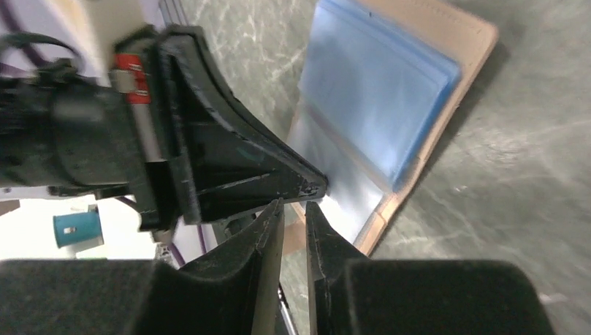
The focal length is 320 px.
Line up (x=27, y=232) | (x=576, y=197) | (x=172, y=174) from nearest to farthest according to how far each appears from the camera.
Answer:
(x=576, y=197) < (x=172, y=174) < (x=27, y=232)

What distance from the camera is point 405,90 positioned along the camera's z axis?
138 mm

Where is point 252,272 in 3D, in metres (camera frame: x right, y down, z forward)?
(-0.010, 0.023, 0.071)

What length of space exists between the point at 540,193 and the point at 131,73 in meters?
0.160

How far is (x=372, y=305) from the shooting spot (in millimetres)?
30

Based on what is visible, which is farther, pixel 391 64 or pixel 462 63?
pixel 391 64

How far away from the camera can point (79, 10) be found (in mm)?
117

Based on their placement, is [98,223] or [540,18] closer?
[540,18]

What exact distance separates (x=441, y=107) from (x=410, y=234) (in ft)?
0.222

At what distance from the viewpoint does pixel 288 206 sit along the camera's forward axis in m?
0.261

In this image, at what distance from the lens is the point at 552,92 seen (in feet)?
0.336

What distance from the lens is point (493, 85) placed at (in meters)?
0.118

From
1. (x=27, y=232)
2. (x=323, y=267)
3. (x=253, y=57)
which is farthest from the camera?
(x=27, y=232)

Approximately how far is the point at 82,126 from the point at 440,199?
167 mm

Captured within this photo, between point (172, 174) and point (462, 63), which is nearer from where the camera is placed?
point (462, 63)

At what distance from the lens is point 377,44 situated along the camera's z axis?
0.148 meters

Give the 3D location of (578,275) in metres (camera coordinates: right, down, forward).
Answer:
(0.096, 0.036, 0.103)

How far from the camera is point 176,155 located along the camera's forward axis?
15.5 cm

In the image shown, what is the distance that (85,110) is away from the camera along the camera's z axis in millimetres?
147

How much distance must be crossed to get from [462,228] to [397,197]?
0.111ft

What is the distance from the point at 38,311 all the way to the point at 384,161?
0.143 meters

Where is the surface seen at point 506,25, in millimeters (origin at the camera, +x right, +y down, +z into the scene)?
(77, -52, 111)

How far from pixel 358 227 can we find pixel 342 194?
0.023 meters
